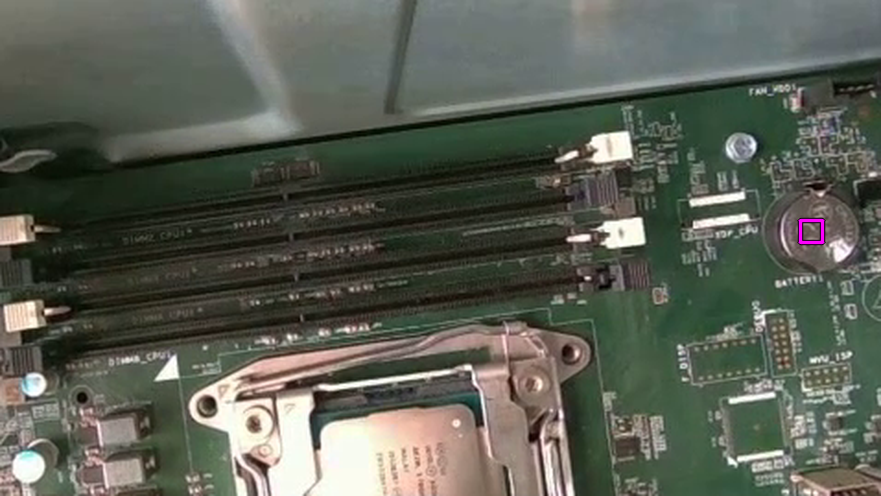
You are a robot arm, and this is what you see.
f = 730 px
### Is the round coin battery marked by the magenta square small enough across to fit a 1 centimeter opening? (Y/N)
N

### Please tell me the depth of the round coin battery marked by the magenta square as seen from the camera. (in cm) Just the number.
18.4

